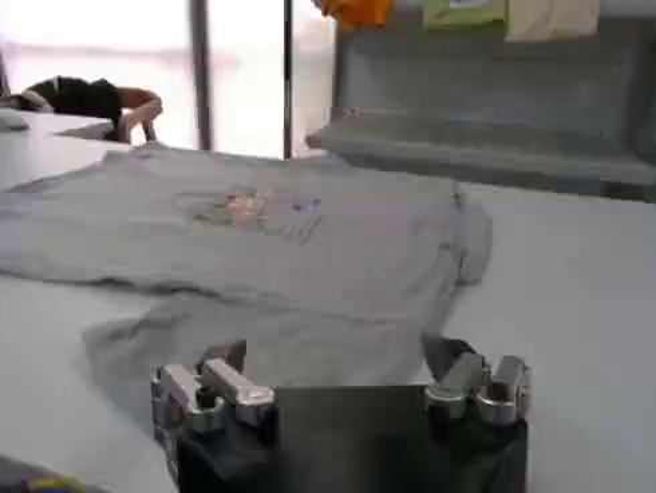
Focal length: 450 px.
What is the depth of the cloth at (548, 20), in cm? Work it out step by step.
Actual size ≈ 19.2 cm
Opposite edges: (508, 20), (597, 20)
Apparent size = 597 − 508 = 89 px
Depth = focal length × actual size / apparent size = 450 × 19.2 / 89 = 97.1 cm
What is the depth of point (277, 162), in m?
0.733
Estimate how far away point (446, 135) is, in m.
1.305
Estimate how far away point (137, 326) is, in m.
0.303
